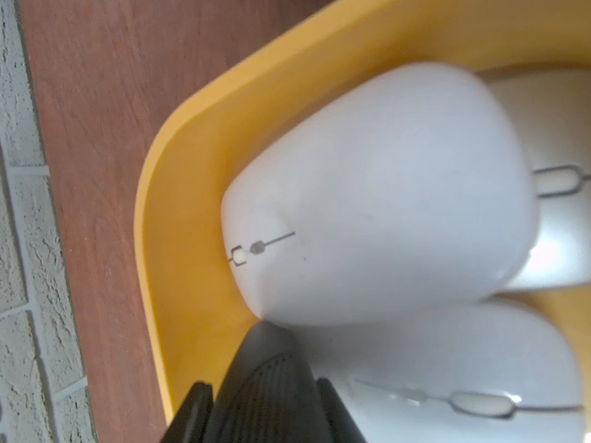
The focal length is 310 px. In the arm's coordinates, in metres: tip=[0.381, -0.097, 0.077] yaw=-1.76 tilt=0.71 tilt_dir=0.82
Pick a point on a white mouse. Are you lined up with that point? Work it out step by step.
White mouse: at (380, 217)
Spot straight below the gripper: (312, 343)
Offset right in the image ≈ 0.032 m
Offset up in the image ≈ 0.052 m
Image right, in the arm's axes = (cos(yaw), sin(yaw)) = (cos(-1.76), sin(-1.76)) = (-0.188, -0.982)
Image up, in the arm's axes = (-sin(yaw), cos(yaw)) = (0.982, -0.188)
Move = offset right * image right + offset up * image up = 0.032 * (-0.188, -0.982) + 0.052 * (0.982, -0.188) = (0.045, -0.041) m
New position = tip + move = (0.381, -0.097) + (0.045, -0.041) = (0.426, -0.138) m
Length of the move = sqrt(0.045^2 + (-0.041)^2) = 0.061 m
Lined up (within 0.02 m)? 0.061 >= 0.02, so no
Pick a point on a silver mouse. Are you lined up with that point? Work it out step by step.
Silver mouse: at (579, 113)
Spot straight below the gripper: (312, 343)
Offset right in the image ≈ 0.071 m
Offset up in the image ≈ 0.077 m
Image right, in the arm's axes = (cos(yaw), sin(yaw)) = (cos(-1.76), sin(-1.76)) = (-0.188, -0.982)
Image up, in the arm's axes = (-sin(yaw), cos(yaw)) = (0.982, -0.188)
Move = offset right * image right + offset up * image up = 0.071 * (-0.188, -0.982) + 0.077 * (0.982, -0.188) = (0.062, -0.084) m
New position = tip + move = (0.381, -0.097) + (0.062, -0.084) = (0.443, -0.181) m
Length of the move = sqrt(0.062^2 + (-0.084)^2) = 0.104 m
Lined up (within 0.02 m)? 0.104 >= 0.02, so no
